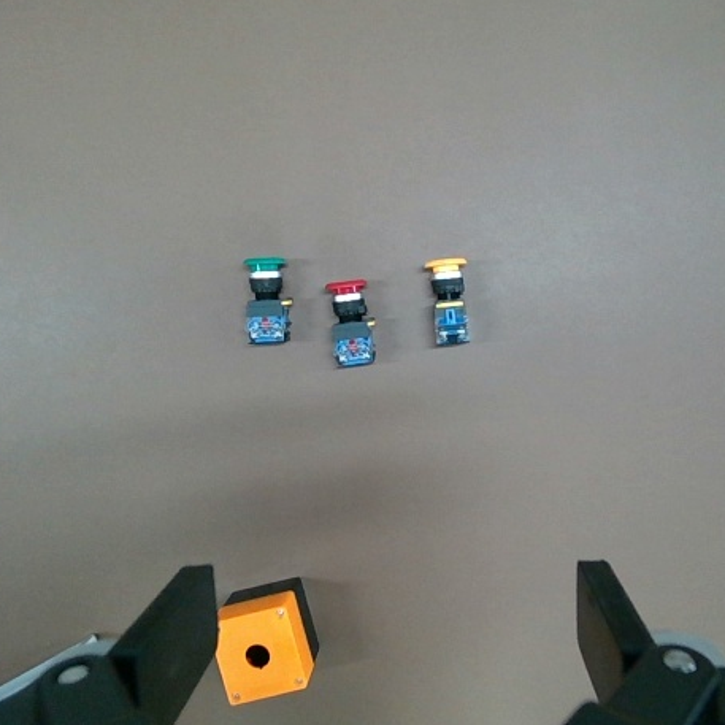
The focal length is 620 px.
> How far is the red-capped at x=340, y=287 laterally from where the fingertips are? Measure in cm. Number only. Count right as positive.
-7.3
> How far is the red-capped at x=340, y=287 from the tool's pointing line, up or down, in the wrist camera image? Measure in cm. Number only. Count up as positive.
7.0
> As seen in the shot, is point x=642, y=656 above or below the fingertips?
below
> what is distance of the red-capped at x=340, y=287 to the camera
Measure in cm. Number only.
55.9
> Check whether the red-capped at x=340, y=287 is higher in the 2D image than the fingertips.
yes
